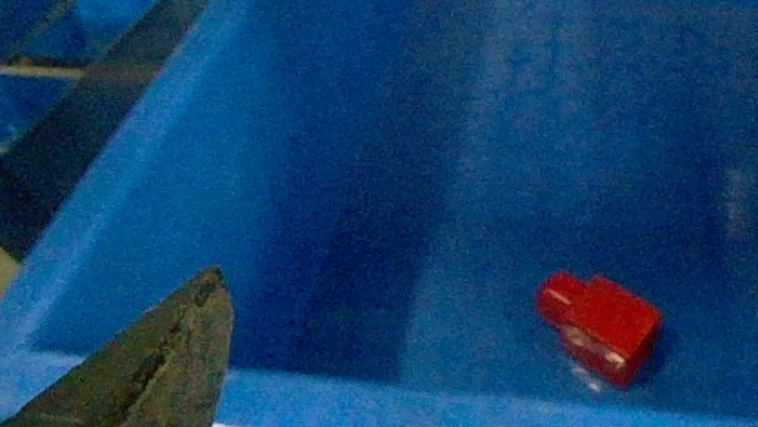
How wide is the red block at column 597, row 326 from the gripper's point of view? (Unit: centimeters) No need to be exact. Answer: 6 centimeters
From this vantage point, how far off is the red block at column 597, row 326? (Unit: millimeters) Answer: 346 millimeters
